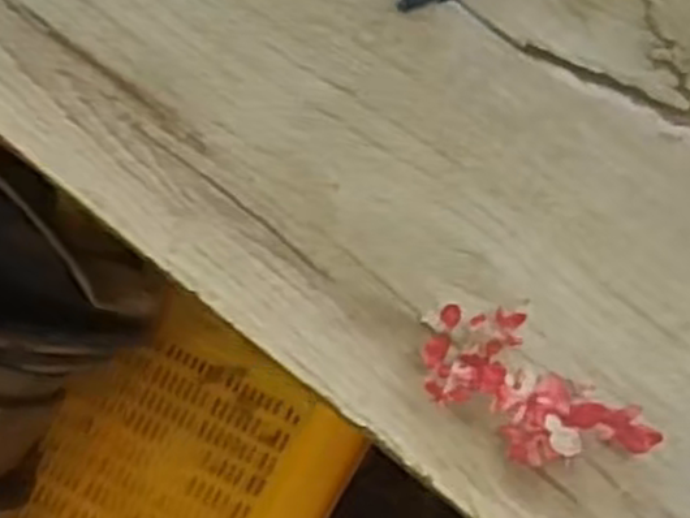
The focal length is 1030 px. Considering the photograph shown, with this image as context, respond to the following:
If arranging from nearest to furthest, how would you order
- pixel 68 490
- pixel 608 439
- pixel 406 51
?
1. pixel 608 439
2. pixel 406 51
3. pixel 68 490

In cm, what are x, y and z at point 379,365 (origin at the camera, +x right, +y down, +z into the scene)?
(1.0, 3.1, 30.7)

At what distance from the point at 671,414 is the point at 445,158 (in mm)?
103

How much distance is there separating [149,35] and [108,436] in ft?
1.777

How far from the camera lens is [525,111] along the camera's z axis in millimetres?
330

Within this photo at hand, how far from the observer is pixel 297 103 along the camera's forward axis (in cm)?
33.2

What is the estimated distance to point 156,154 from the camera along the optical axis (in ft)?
1.073

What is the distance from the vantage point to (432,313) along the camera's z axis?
12.27 inches

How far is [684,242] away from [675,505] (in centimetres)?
7.9

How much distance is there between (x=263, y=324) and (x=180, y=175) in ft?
0.182

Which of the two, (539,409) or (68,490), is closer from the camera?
(539,409)

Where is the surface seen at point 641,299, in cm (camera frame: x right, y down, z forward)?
(9.0, 1.2, 31.3)

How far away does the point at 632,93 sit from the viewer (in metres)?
0.332

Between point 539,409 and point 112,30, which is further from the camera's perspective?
point 112,30

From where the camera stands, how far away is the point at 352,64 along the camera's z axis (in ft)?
1.100

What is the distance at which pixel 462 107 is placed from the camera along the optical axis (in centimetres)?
33.1

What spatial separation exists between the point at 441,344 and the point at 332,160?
6.7cm

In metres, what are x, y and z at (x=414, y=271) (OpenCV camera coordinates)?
(0.021, 0.004, 0.315)

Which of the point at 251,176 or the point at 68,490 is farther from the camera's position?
the point at 68,490

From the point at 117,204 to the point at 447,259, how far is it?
0.339 ft

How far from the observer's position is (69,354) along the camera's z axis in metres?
0.716

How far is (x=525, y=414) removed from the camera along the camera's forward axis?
303 millimetres

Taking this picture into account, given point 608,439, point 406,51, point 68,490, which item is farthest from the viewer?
point 68,490
